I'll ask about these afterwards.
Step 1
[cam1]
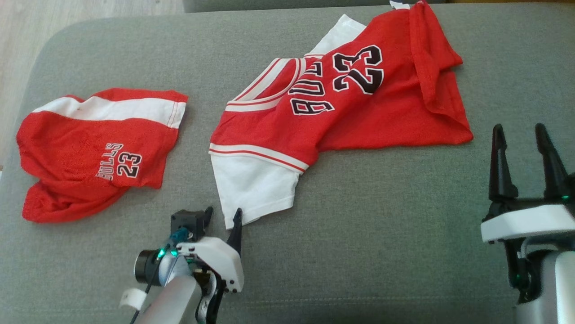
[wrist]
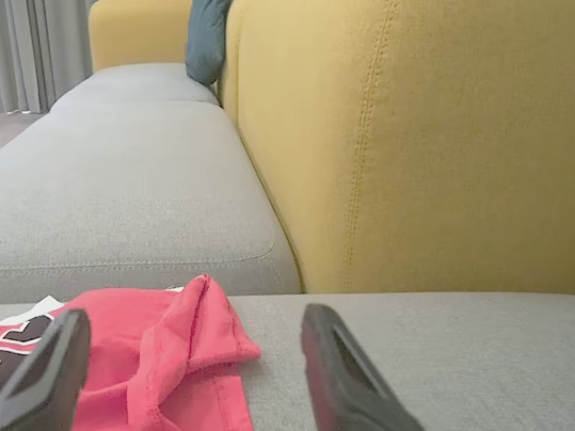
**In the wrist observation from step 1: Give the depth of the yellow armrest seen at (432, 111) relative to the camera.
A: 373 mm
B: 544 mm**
B: 544 mm

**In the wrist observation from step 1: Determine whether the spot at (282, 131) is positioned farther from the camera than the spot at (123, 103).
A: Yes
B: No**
B: No

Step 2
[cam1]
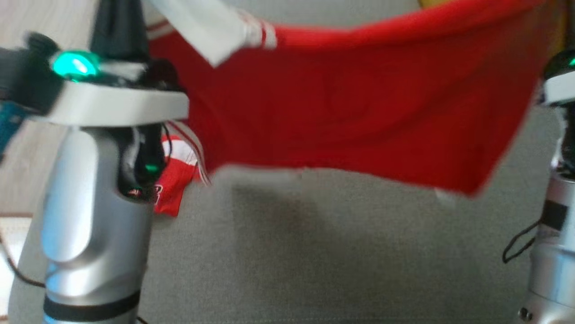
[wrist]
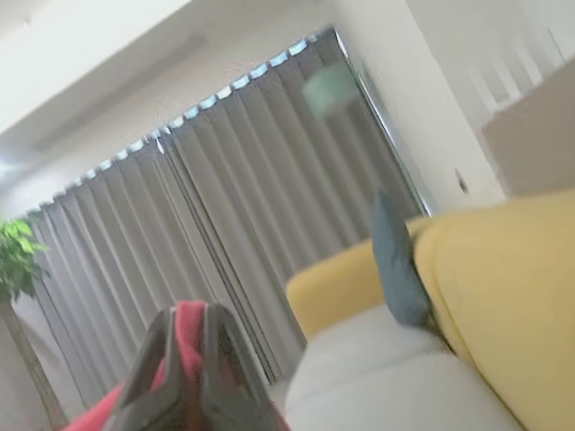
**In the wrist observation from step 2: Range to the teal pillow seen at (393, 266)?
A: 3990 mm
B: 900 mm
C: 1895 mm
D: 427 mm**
C: 1895 mm

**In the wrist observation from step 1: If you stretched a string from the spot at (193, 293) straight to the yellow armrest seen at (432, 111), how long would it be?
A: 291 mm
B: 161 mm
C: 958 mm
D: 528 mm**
A: 291 mm

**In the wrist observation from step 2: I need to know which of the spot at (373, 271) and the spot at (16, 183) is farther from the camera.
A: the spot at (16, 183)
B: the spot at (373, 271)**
A: the spot at (16, 183)

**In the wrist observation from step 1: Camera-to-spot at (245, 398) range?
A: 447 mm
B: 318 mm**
B: 318 mm

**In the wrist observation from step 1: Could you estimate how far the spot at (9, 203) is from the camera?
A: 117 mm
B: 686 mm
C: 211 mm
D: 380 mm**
B: 686 mm

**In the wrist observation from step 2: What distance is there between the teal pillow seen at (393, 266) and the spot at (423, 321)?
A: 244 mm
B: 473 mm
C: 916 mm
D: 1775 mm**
A: 244 mm

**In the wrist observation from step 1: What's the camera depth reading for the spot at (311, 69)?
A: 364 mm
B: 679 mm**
B: 679 mm

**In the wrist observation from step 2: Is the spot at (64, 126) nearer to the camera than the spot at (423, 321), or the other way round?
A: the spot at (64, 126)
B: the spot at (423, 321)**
B: the spot at (423, 321)

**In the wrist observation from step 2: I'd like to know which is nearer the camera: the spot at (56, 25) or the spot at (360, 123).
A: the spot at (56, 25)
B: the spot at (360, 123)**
A: the spot at (56, 25)

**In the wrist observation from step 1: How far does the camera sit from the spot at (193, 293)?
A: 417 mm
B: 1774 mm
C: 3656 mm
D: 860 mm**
A: 417 mm

